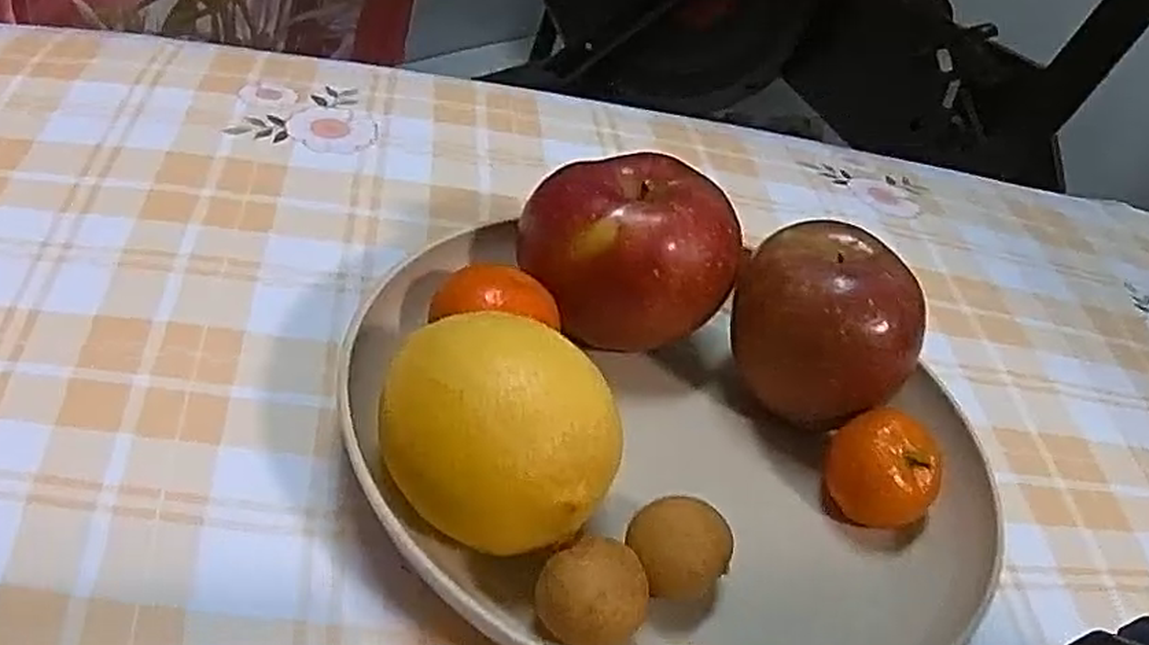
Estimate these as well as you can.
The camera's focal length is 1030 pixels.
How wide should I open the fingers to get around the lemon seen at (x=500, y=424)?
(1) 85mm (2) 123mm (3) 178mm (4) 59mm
4
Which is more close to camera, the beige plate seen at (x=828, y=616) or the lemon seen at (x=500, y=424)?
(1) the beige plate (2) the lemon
2
